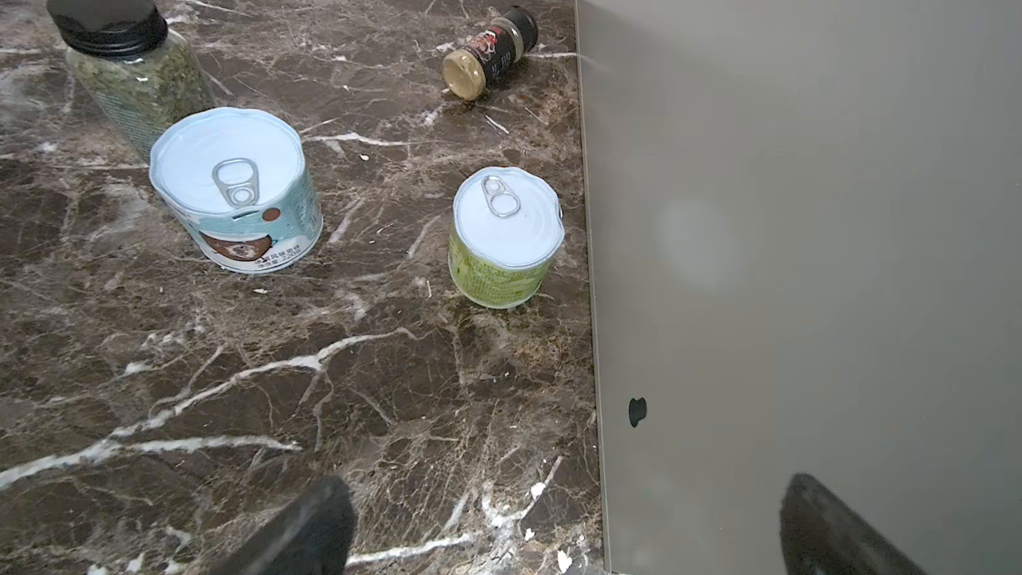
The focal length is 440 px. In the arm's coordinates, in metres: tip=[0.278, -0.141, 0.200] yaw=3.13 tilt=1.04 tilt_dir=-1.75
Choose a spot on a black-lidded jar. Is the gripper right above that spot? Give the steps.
Black-lidded jar: at (132, 59)
Spot straight below the gripper: (468, 532)
Error right in the image ≈ -0.206 m
Error up in the image ≈ 0.199 m
Image right, in the arm's axes = (cos(yaw), sin(yaw)) = (cos(3.13), sin(3.13)) = (-1.000, 0.012)
Image up, in the arm's axes = (-sin(yaw), cos(yaw)) = (-0.012, -1.000)
Move = error right * image right + error up * image up = -0.206 * (-1.000, 0.012) + 0.199 * (-0.012, -1.000) = (0.204, -0.201) m
Target = tip + move = (0.278, -0.141) + (0.204, -0.201) = (0.482, -0.342) m
Length of the move = sqrt(0.204^2 + (-0.201)^2) = 0.286 m
Lined up (within 0.02 m)? 0.286 >= 0.02, so no
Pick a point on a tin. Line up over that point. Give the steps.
Tin: at (507, 235)
Spot straight below the gripper: (468, 532)
Error right in the image ≈ 0.001 m
Error up in the image ≈ 0.152 m
Image right, in the arm's axes = (cos(yaw), sin(yaw)) = (cos(3.13), sin(3.13)) = (-1.000, 0.012)
Image up, in the arm's axes = (-sin(yaw), cos(yaw)) = (-0.012, -1.000)
Move = error right * image right + error up * image up = 0.001 * (-1.000, 0.012) + 0.152 * (-0.012, -1.000) = (-0.003, -0.152) m
Target = tip + move = (0.278, -0.141) + (-0.003, -0.152) = (0.275, -0.293) m
Length of the move = sqrt((-0.003)^2 + (-0.152)^2) = 0.152 m
Lined up before moving (within 0.02 m)? 0.152 >= 0.02, so no
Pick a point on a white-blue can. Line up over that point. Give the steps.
White-blue can: at (231, 178)
Spot straight below the gripper: (468, 532)
Error right in the image ≈ -0.157 m
Error up in the image ≈ 0.159 m
Image right, in the arm's axes = (cos(yaw), sin(yaw)) = (cos(3.13), sin(3.13)) = (-1.000, 0.012)
Image up, in the arm's axes = (-sin(yaw), cos(yaw)) = (-0.012, -1.000)
Move = error right * image right + error up * image up = -0.157 * (-1.000, 0.012) + 0.159 * (-0.012, -1.000) = (0.155, -0.161) m
Target = tip + move = (0.278, -0.141) + (0.155, -0.161) = (0.433, -0.302) m
Length of the move = sqrt(0.155^2 + (-0.161)^2) = 0.223 m
Lined up before moving (within 0.02 m)? 0.223 >= 0.02, so no
